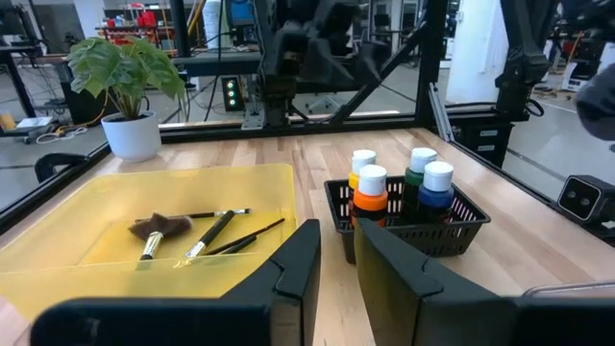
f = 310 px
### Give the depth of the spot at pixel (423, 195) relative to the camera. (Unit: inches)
Roughly 12.3 in from the viewpoint.

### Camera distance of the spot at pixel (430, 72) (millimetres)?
Looks like 714 mm.

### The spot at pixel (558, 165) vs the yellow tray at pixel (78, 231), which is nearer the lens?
The yellow tray at pixel (78, 231) is nearer.

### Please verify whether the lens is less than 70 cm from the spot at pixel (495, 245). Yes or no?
yes

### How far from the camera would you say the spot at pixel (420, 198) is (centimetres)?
Close to 31.9 cm.

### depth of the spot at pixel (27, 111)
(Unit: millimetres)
3828 mm or so.

